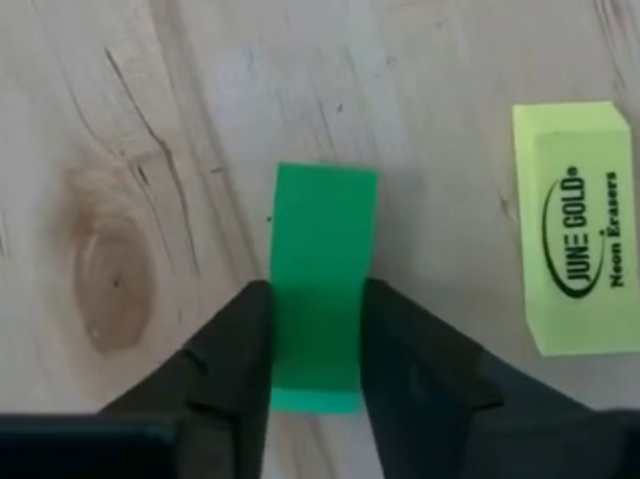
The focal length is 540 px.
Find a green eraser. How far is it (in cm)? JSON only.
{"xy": [325, 193], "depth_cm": 9.2}
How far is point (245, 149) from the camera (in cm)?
10.3
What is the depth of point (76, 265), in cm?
10.4
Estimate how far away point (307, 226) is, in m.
0.09
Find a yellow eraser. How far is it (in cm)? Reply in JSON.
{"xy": [572, 136], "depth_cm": 9.8}
